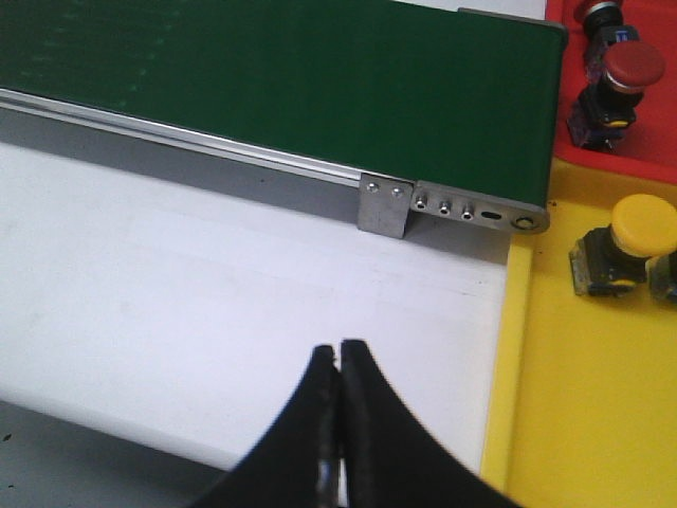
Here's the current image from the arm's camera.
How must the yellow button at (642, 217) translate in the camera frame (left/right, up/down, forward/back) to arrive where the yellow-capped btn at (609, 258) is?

left 0.2 inches; down 0.9 inches; forward 1.0 inches

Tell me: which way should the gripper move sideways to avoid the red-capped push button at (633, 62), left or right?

left

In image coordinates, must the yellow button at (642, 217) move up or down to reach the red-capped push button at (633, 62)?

up

